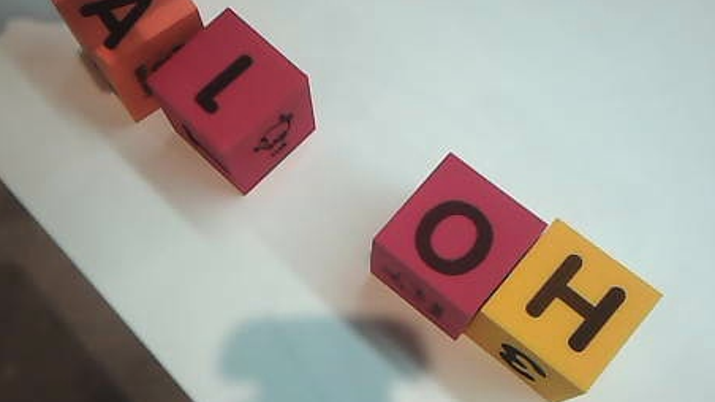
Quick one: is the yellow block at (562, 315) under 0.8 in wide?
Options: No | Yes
No
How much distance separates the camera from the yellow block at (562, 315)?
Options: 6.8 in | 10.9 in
10.9 in
